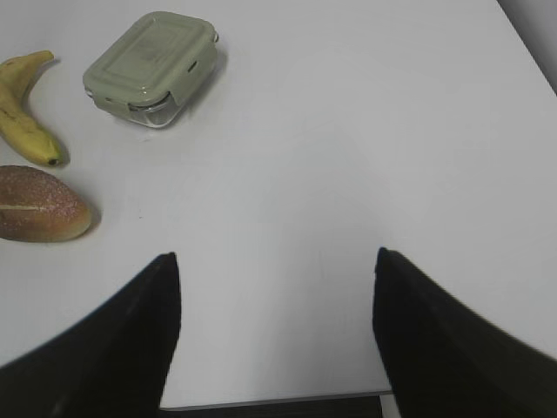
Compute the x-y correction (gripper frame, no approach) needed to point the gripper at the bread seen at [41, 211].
19.1 centimetres to the left, 8.8 centimetres down
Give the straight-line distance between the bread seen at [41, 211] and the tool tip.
30.8 centimetres
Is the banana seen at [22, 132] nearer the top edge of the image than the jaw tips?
yes
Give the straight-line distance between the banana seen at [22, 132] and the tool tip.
41.9 centimetres
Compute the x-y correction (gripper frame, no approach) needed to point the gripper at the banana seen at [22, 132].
25.2 centimetres to the left, 5.2 centimetres down
